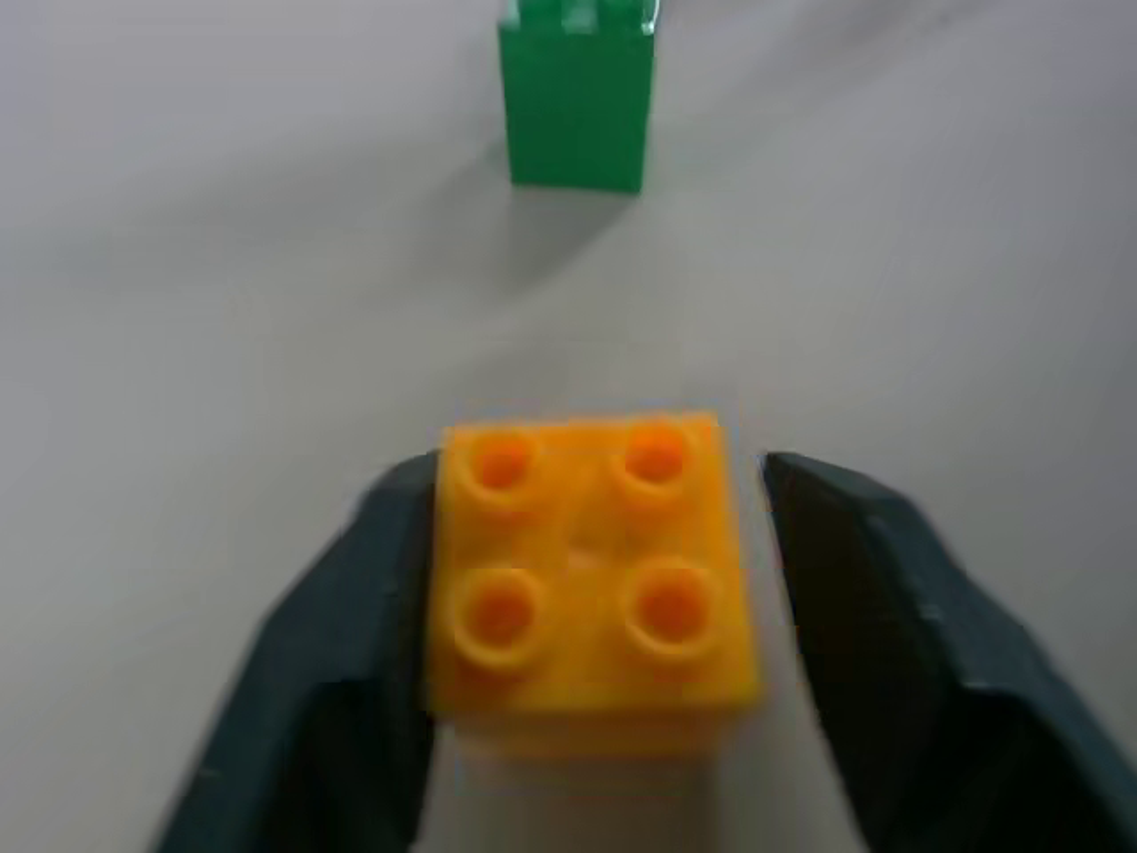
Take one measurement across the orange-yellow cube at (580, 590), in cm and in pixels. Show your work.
Actual span: about 3.5 cm
Edges: (430, 597), (742, 583)
Span in pixels = sqrt((742 - 430)^2 + (597 - 583)^2) = 312 px
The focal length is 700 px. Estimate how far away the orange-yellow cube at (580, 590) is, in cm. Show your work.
Distance = focal length * actual span / span in pixels = 700 * 3.5 / 312 = 7.9 cm
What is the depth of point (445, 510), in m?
0.084
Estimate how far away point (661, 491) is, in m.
0.082
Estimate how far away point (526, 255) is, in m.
0.156
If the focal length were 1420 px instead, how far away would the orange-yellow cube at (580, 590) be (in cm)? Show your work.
Distance = focal length * actual span / span in pixels = 1420 * 3.5 / 312 = 15.9 cm
